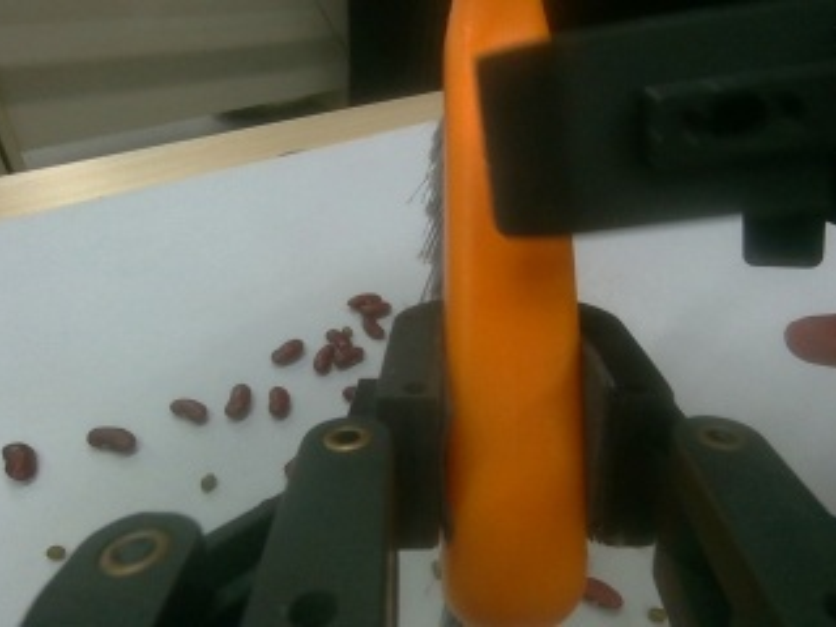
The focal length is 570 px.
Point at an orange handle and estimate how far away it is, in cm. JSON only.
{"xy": [513, 544], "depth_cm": 8.1}
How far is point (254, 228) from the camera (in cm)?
33.0
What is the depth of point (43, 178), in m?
0.382
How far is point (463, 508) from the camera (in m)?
0.083
